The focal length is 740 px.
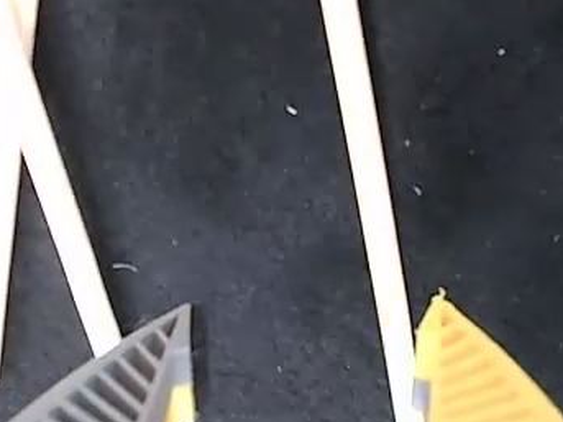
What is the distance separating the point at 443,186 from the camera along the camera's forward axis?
13.6 cm

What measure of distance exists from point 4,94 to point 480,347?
3.58 inches

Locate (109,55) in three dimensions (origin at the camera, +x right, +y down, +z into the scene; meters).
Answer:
(-0.030, -0.027, 0.130)

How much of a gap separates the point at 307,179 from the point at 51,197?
0.048 metres

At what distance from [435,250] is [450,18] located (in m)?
0.041

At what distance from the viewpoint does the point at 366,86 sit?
13.0cm

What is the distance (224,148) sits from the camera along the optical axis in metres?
0.135

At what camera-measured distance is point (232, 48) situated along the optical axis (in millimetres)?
129

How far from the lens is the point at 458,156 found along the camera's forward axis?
0.134m

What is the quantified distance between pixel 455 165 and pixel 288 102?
32 millimetres

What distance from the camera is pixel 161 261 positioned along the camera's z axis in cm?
14.3

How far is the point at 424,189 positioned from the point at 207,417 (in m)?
0.064

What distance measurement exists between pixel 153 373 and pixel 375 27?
0.068m

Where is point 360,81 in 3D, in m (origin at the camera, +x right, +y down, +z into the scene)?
(0.014, -0.022, 0.129)

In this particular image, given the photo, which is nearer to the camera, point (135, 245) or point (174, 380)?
point (174, 380)

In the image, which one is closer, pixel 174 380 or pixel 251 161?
pixel 174 380

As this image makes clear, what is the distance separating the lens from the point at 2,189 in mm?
137

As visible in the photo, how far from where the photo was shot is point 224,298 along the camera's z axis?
145 mm

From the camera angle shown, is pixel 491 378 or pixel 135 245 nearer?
pixel 491 378

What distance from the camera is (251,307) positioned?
0.145m

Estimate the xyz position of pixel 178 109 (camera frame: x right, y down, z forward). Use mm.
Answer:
(-19, -18, 133)
